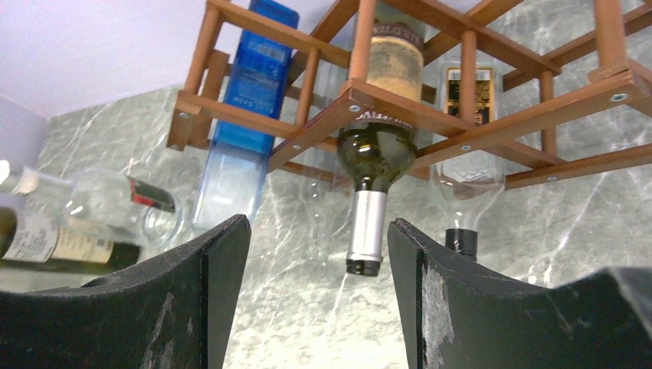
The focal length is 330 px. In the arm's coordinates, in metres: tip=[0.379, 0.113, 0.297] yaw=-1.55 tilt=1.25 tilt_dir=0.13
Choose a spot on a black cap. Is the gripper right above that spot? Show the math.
Black cap: at (365, 268)
Going straight down, the gripper lands at: (378, 262)
Gap right in the picture ≈ -0.010 m
Gap up in the picture ≈ -0.005 m
Picture right, in the arm's axes = (cos(yaw), sin(yaw)) = (cos(-1.55), sin(-1.55)) = (0.021, -1.000)
Picture up, in the arm's axes = (-sin(yaw), cos(yaw)) = (1.000, 0.021)
Move = gap right × picture right + gap up × picture up = -0.010 × (0.021, -1.000) + (-0.005) × (1.000, 0.021) = (-0.005, 0.010) m
New position = tip + move = (0.379, 0.113) + (-0.005, 0.010) = (0.374, 0.123) m
Length of the move = √((-0.005)² + 0.010²) = 0.011 m
Lined up (within 0.02 m)? 0.011 < 0.02, so yes
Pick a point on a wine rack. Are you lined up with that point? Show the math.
Wine rack: at (619, 86)
Going straight down, the gripper lands at: (378, 262)
Gap right in the picture ≈ 0.159 m
Gap up in the picture ≈ 0.086 m
Picture right, in the arm's axes = (cos(yaw), sin(yaw)) = (cos(-1.55), sin(-1.55)) = (0.021, -1.000)
Picture up, in the arm's axes = (-sin(yaw), cos(yaw)) = (1.000, 0.021)
Move = gap right × picture right + gap up × picture up = 0.159 × (0.021, -1.000) + 0.086 × (1.000, 0.021) = (0.089, -0.157) m
New position = tip + move = (0.379, 0.113) + (0.089, -0.157) = (0.468, -0.044) m
Length of the move = √(0.089² + (-0.157)²) = 0.180 m
Lined up (within 0.02 m)? 0.180 ≥ 0.02, so no
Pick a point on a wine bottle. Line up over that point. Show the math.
Wine bottle: at (102, 197)
Going straight down, the gripper lands at: (378, 262)
Gap right in the picture ≈ -0.349 m
Gap up in the picture ≈ 0.094 m
Picture right, in the arm's axes = (cos(yaw), sin(yaw)) = (cos(-1.55), sin(-1.55)) = (0.021, -1.000)
Picture up, in the arm's axes = (-sin(yaw), cos(yaw)) = (1.000, 0.021)
Move = gap right × picture right + gap up × picture up = -0.349 × (0.021, -1.000) + 0.094 × (1.000, 0.021) = (0.087, 0.351) m
New position = tip + move = (0.379, 0.113) + (0.087, 0.351) = (0.466, 0.464) m
Length of the move = √(0.087² + 0.351²) = 0.362 m
Lined up before the move (within 0.02 m)? 0.362 ≥ 0.02, so no
